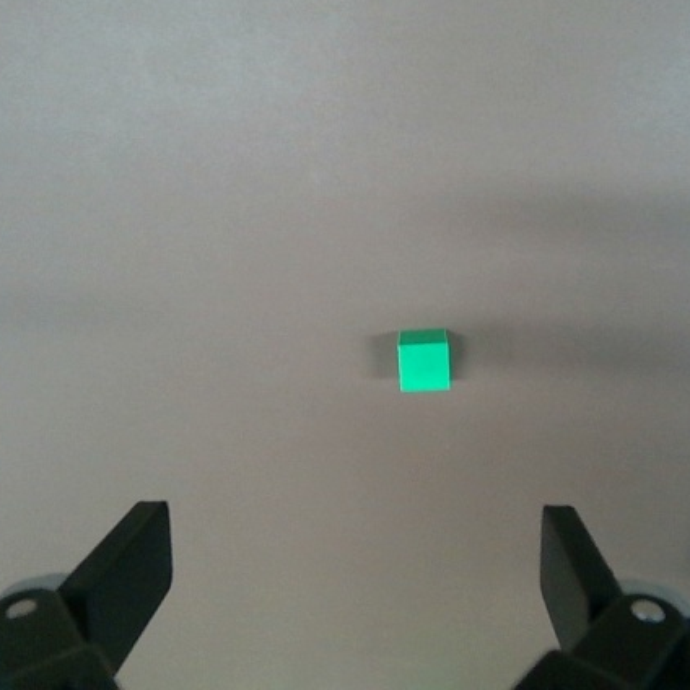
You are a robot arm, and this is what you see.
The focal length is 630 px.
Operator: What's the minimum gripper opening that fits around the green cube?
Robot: About 32 mm.
